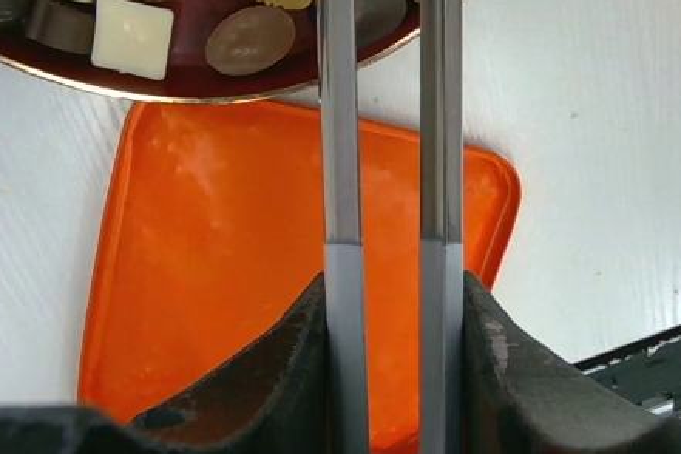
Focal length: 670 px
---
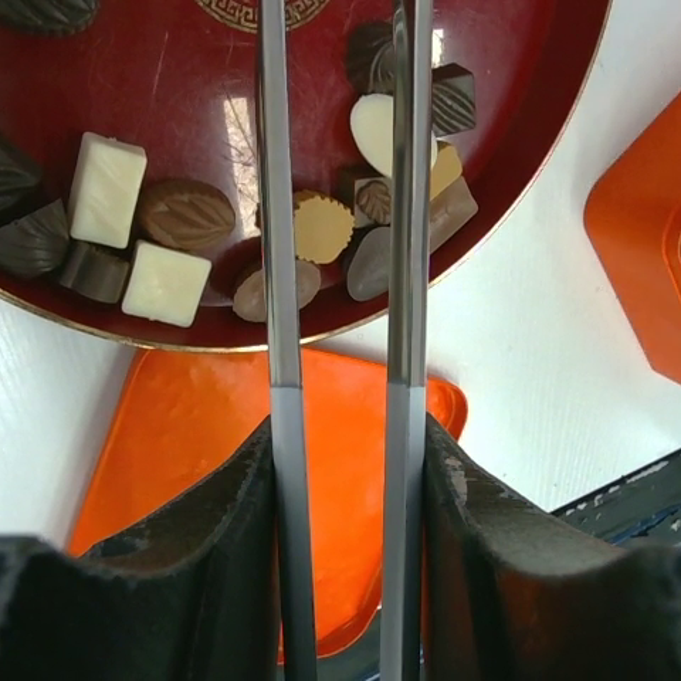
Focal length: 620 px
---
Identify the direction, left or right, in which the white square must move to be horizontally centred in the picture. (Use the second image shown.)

Right

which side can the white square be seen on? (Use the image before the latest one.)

Left

